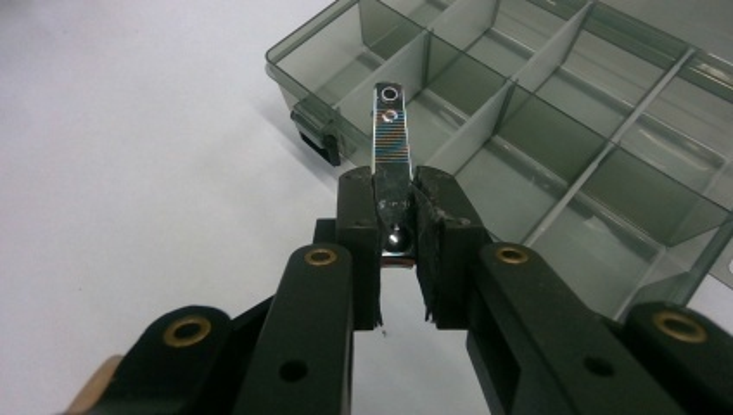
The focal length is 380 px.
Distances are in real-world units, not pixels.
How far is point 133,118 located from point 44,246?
8.5 cm

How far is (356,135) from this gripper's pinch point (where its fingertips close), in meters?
0.060

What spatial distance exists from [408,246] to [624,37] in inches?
6.45

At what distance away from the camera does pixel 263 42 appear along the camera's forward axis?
241mm

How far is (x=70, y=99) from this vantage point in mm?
236

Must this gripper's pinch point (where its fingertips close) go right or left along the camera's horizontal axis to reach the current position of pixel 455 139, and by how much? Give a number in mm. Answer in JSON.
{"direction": "right", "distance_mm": 28}

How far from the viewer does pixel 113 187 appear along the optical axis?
0.207 m

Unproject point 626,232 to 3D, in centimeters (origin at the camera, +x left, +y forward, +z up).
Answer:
(-12.0, 17.2, -1.2)

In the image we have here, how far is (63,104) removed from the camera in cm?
23.5

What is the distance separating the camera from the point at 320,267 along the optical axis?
7.1 cm

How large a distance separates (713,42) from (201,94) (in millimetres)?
297

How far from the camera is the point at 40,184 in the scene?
0.212 m

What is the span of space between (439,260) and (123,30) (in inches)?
11.41

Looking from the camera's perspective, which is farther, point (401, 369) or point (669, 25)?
point (669, 25)

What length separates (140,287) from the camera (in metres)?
0.182

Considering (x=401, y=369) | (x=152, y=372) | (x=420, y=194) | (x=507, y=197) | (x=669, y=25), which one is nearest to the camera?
(x=152, y=372)

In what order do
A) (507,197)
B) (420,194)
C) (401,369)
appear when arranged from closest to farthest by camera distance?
(420,194), (401,369), (507,197)

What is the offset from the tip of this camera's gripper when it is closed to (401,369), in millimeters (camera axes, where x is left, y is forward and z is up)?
(-6, 45, -62)

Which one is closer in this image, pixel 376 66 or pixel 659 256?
pixel 659 256

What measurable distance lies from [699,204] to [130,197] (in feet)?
0.852

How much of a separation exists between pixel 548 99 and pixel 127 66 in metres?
0.261

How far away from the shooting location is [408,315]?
0.544ft

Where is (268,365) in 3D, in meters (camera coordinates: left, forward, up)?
(0.013, 0.050, -0.021)

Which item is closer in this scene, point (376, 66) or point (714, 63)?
point (714, 63)

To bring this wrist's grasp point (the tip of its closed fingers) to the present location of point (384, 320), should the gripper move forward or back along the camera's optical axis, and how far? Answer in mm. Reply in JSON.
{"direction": "forward", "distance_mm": 54}

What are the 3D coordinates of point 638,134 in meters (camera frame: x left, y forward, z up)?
(-0.141, 0.193, 0.038)

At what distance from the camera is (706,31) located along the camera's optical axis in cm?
21.4
